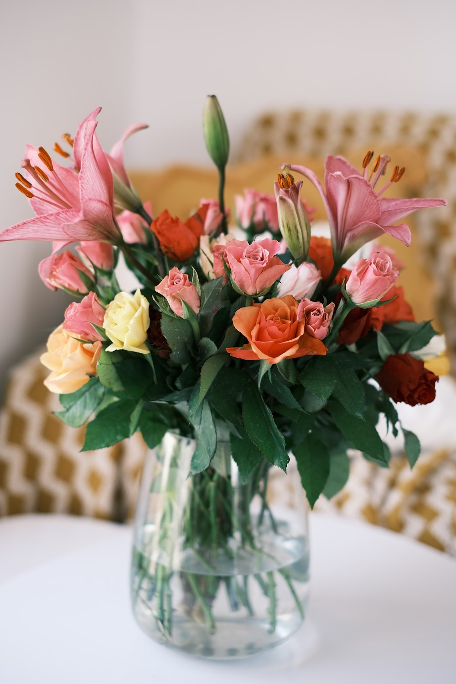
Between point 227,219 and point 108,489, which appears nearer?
point 227,219

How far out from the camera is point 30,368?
142 cm

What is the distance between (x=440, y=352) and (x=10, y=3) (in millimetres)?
1203

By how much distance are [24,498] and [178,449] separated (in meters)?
0.81

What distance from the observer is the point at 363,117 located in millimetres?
2145

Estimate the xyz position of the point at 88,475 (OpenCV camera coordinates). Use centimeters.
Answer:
(-30, 29, 135)

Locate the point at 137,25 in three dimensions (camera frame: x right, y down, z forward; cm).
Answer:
(-32, -114, 227)

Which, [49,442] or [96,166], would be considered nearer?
[96,166]

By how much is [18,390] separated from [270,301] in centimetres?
99

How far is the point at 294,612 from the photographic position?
690 mm

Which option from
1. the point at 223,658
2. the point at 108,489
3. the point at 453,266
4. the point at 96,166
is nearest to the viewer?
the point at 96,166

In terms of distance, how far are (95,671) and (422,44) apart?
2154mm

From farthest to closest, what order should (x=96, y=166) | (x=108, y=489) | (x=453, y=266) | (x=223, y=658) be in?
(x=453, y=266)
(x=108, y=489)
(x=223, y=658)
(x=96, y=166)

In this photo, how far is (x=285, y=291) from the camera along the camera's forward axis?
0.55 m

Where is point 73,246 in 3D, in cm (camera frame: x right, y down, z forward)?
(-46, -28, 189)

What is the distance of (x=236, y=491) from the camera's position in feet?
2.17

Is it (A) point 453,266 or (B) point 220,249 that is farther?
(A) point 453,266

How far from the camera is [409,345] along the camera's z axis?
0.63 meters

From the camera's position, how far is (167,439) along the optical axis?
67 centimetres

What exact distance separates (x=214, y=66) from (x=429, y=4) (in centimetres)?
75

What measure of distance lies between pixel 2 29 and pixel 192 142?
1112 millimetres

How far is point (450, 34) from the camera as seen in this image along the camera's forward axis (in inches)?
82.6

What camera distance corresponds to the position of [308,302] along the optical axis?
521 millimetres
